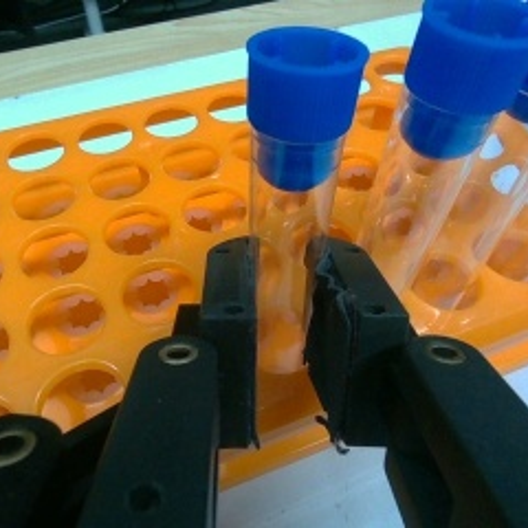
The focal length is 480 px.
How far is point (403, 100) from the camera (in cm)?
6.3
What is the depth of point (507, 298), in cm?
11.6
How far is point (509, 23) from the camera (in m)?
0.06
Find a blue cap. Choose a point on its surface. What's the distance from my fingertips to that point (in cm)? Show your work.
Where the fingertips would meet: pixel (278, 296), depth ≈ 11.4 cm
Blue cap: pixel (482, 38), depth ≈ 5.8 cm
Ahead = object depth - fingertip depth = 5.8 - 11.4 = -5.6 cm
Right of the fingertips ≈ 2.0 cm
Down from the fingertips ≈ -3.5 cm
Distance = sqrt(ahead^2 + right^2 + down^2) = sqrt((-5.6)^2 + 2.0^2 + (-3.5)^2) = 6.9 cm
